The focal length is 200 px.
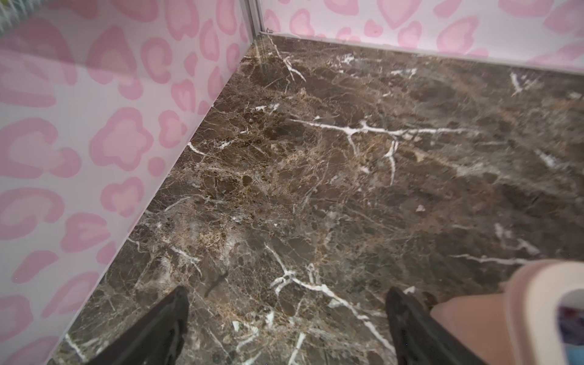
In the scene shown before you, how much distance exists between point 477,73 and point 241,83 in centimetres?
41.1

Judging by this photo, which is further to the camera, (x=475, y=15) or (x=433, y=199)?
(x=475, y=15)

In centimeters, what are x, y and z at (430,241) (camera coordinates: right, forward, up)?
(17.3, 24.3, -6.7)

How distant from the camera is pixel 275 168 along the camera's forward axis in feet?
1.021

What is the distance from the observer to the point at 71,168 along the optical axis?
25.8 centimetres

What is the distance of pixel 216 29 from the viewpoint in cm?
39.8

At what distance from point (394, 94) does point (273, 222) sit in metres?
0.281

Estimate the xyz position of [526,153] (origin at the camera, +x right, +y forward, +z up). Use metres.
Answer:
(0.322, 0.272, 0.036)

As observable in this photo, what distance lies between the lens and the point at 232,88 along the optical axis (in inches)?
15.66

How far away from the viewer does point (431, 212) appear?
0.256m

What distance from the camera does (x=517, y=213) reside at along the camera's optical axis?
24.4 cm

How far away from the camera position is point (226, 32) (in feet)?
1.370

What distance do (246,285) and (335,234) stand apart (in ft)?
0.407

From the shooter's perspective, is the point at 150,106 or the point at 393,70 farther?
the point at 393,70

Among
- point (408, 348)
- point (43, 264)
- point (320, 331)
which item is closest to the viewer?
point (408, 348)

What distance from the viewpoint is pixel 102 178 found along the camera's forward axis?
29.1 cm

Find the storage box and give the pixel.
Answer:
(521, 299)

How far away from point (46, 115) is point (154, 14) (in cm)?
19.1
